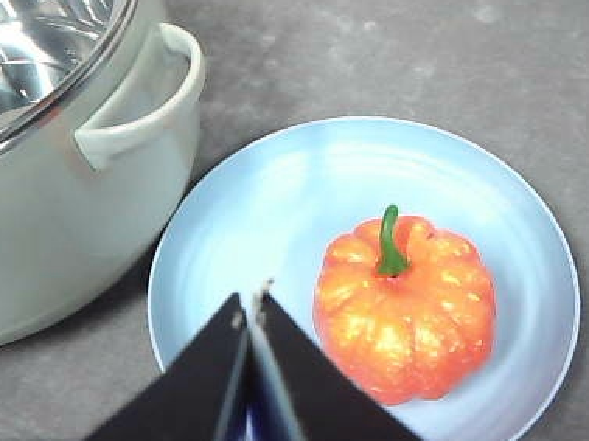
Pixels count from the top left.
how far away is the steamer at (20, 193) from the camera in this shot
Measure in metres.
0.281

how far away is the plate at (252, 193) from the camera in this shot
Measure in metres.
0.393

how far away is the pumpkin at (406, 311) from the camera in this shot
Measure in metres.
0.284

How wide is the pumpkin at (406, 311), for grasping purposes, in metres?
0.073

